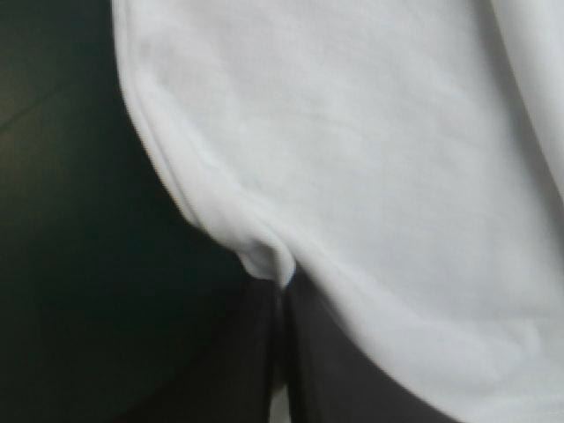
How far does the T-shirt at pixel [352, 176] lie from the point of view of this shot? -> It's roughly 118 millimeters from the lens.
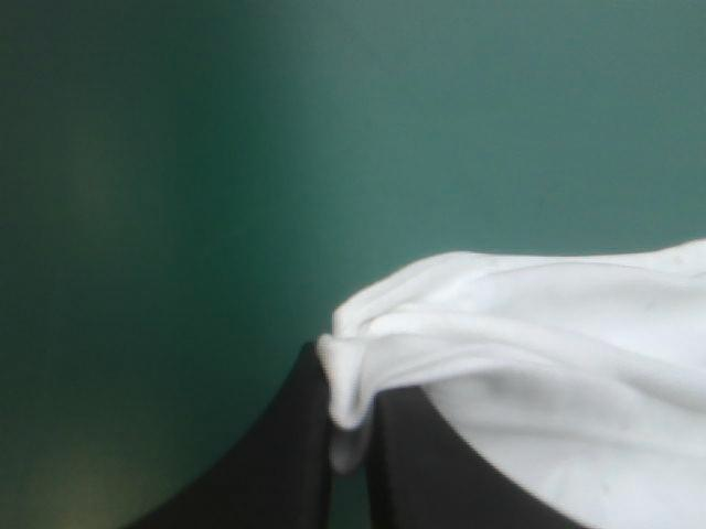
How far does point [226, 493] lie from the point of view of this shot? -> It's roughly 66 millimeters from the lens.
